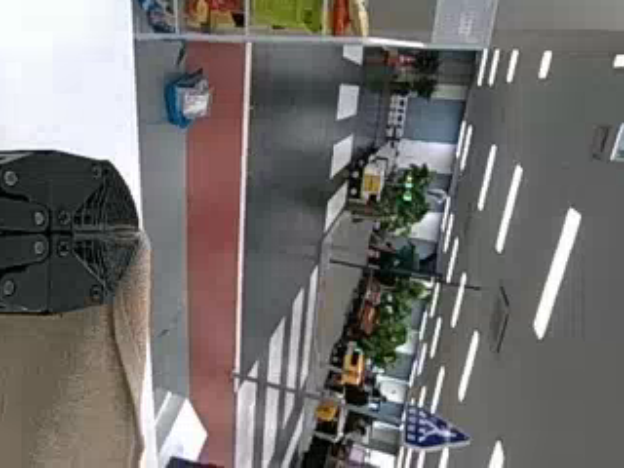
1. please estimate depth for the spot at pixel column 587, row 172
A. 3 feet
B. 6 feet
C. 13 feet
C.
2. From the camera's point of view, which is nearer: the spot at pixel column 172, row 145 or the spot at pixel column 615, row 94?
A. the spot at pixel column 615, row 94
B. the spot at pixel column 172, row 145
B.
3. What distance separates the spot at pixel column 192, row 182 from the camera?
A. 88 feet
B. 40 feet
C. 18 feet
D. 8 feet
D.
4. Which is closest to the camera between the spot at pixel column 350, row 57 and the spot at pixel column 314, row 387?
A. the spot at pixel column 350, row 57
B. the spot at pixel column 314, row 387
A.
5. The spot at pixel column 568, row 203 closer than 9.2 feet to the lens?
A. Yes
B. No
B.
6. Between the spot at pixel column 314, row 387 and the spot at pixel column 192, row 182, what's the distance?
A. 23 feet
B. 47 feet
A.
